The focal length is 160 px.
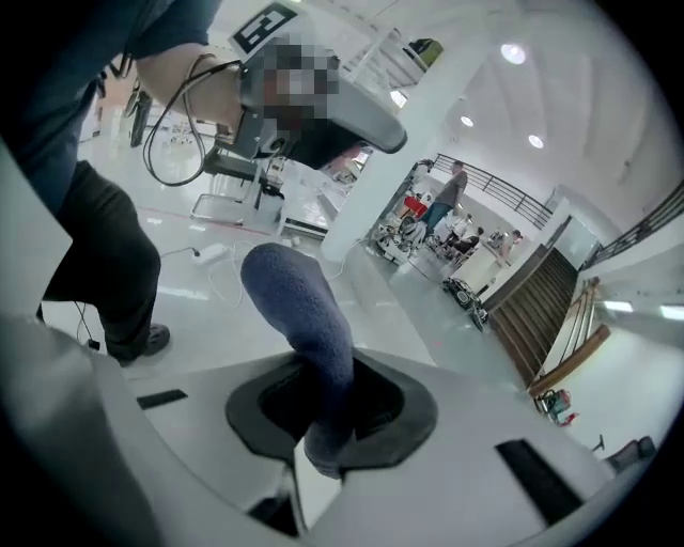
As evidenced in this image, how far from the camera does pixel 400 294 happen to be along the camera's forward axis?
1.114 meters

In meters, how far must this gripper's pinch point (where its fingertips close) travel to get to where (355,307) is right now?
1.174

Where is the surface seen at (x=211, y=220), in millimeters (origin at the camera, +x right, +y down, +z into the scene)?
(-1086, -420, 1097)

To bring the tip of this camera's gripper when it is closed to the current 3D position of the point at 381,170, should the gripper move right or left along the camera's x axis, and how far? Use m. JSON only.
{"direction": "right", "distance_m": 0.321}

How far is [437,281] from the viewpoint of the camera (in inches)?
74.10

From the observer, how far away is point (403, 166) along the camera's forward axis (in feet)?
3.672

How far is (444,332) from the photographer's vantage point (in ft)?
3.403

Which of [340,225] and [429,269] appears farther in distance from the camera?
[429,269]

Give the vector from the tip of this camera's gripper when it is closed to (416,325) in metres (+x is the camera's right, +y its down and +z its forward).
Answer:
(0.476, 0.289, 0.818)

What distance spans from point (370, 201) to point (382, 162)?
1.066 ft

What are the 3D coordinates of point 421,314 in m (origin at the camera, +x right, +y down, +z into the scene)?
(0.575, 0.314, 1.059)

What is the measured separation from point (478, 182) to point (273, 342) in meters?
8.297

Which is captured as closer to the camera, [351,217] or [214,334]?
[214,334]

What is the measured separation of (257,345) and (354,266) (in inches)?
39.43

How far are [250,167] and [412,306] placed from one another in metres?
1.682

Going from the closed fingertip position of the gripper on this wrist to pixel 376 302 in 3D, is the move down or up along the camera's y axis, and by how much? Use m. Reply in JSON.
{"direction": "down", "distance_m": 0.184}

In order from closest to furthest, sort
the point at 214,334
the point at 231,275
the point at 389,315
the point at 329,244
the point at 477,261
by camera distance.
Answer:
the point at 214,334 < the point at 231,275 < the point at 389,315 < the point at 329,244 < the point at 477,261

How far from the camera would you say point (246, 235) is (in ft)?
3.969

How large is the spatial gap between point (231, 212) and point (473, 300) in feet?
9.257

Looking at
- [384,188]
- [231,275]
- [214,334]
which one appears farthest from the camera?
[384,188]

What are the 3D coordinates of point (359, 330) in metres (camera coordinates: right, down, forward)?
(0.129, 0.421, 1.086)

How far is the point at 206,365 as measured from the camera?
1.629 feet

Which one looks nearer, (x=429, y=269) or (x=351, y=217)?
(x=351, y=217)

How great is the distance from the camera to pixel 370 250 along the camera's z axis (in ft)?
4.726

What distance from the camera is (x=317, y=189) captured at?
2366mm

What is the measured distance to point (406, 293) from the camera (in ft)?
3.881

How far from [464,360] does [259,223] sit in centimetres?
206.9
